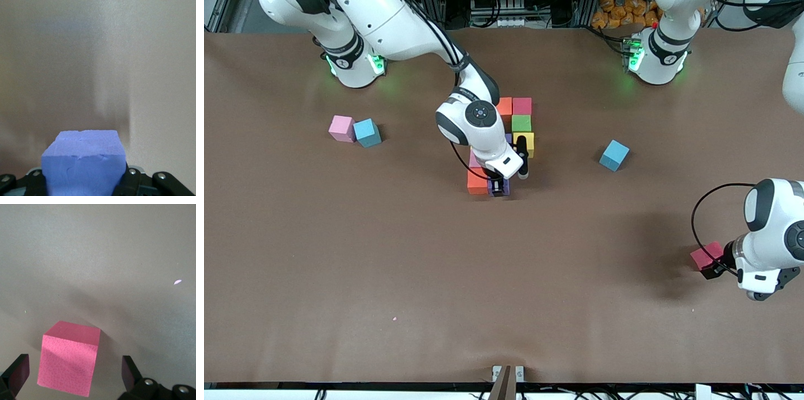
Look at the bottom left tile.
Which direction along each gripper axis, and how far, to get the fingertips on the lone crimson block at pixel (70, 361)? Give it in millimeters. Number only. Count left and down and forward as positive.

6, -1, 4

